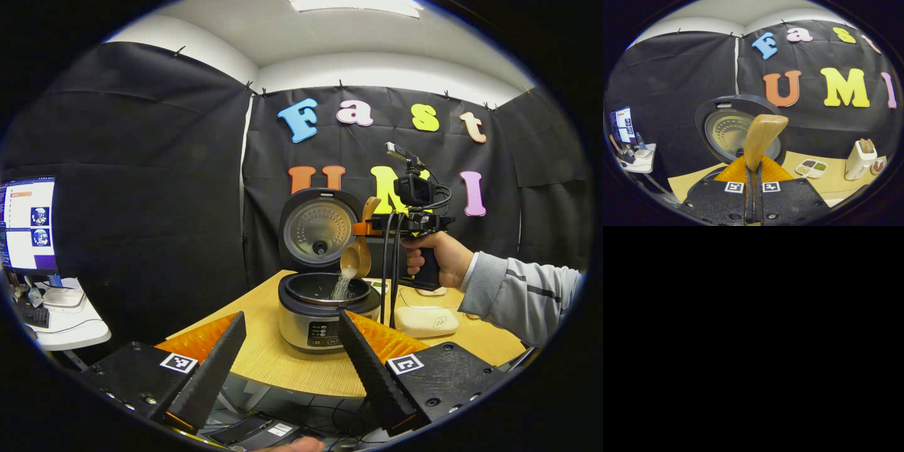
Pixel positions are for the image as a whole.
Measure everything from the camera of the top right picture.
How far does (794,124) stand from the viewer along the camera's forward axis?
0.694m

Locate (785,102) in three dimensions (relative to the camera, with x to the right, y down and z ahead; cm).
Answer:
(24.2, -8.8, 73.5)

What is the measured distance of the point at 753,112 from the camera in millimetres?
176

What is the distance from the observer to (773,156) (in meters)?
0.211

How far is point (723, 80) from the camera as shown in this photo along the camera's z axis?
0.870 meters

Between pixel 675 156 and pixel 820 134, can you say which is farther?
pixel 675 156

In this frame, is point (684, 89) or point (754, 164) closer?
point (754, 164)

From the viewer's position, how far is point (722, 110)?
7.92 inches

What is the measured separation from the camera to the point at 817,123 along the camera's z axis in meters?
0.586

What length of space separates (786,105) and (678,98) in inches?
39.89

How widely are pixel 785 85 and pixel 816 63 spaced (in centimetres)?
33.0

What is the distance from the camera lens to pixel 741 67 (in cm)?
97.1

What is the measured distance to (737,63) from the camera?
98.6cm

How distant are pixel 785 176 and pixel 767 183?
2.6 centimetres

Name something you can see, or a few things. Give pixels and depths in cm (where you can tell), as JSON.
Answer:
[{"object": "small dish", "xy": [878, 165]}, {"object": "toaster", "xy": [859, 160]}, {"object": "open lid", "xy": [728, 132], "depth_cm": 23.9}, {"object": "spoon handle", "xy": [763, 134], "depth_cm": 9.7}]

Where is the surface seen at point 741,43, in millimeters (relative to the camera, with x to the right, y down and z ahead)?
(-140, -989, 962)

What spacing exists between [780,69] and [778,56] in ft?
0.531
